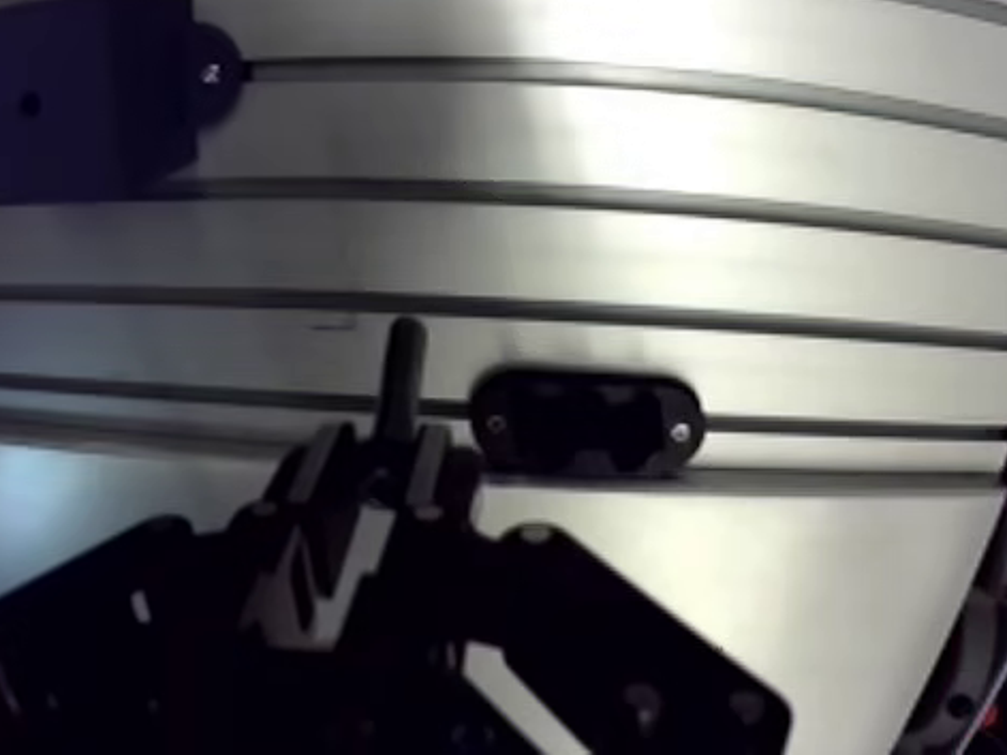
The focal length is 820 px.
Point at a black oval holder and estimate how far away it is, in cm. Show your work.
Position in the image: (586, 422)
Endpoints: (468, 417), (705, 428)
Apparent span = √((705 − 468)² + (428 − 417)²) = 237 px
Actual span ≈ 10.5 cm
Distance = focal length × actual span / apparent span = 820 × 10.5 / 237 = 36.3 cm
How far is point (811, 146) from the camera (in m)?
0.310
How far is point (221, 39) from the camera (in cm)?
29.1
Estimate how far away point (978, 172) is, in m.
0.310
